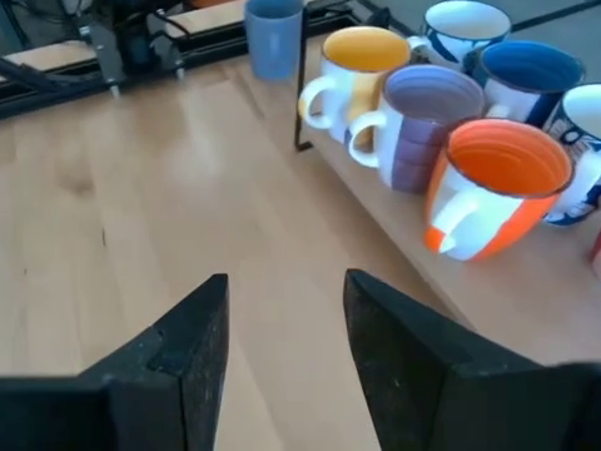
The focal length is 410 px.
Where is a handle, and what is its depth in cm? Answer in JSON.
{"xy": [369, 119], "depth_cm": 36.5}
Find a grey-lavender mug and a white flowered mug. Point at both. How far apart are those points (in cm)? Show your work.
Grey-lavender mug: at (269, 48), depth: about 59.2 cm
White flowered mug: at (595, 124), depth: about 32.4 cm
Gap in the image plane: about 30.4 cm
Depth gap = 59.2 - 32.4 = 26.8 cm
Total distance = sqrt(gap in the image plane^2 + depth gap^2) = sqrt(30.4^2 + 26.8^2) = 40.5 cm
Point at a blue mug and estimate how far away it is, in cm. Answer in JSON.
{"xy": [526, 73], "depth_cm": 39.9}
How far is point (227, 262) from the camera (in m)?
0.43
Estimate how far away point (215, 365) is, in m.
0.08
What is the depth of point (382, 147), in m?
0.38
